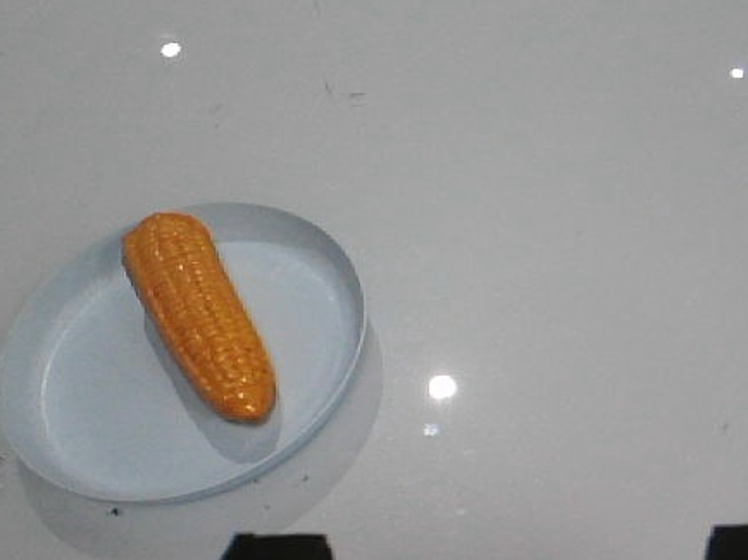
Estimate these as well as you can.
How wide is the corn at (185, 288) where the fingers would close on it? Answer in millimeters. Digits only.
40

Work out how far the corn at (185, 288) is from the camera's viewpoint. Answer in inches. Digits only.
16.4

